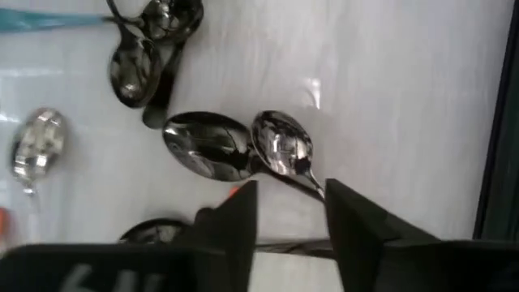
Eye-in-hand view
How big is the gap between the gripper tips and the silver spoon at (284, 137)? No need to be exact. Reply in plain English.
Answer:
Around 2 in, I'd say.
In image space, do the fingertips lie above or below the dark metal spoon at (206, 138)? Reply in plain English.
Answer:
The fingertips appear below the dark metal spoon at (206, 138) in the image.
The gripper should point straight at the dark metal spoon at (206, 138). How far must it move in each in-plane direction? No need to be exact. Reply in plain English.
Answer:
2 in to the left and 0 in up, roughly.
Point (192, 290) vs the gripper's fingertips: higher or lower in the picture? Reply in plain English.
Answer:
In the picture, point (192, 290) appears lower than the gripper's fingertips.
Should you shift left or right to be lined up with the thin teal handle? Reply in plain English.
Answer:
Pretty sure it's left.
